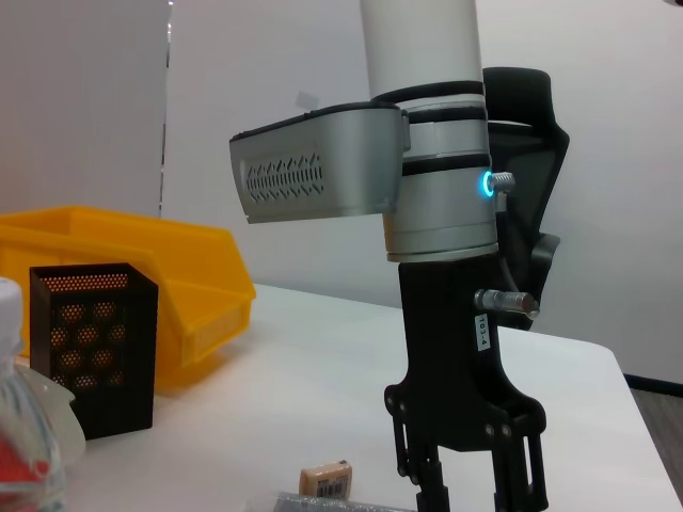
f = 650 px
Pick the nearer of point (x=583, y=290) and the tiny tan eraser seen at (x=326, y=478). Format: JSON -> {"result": "tiny tan eraser seen at (x=326, y=478)"}
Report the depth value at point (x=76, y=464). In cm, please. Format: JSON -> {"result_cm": 42.5}
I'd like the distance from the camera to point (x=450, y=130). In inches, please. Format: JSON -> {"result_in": 10.6}
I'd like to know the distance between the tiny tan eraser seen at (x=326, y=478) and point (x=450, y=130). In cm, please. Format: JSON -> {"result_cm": 23.0}
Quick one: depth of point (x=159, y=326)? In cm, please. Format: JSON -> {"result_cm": 51.4}
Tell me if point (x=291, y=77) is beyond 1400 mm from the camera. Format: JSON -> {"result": false}
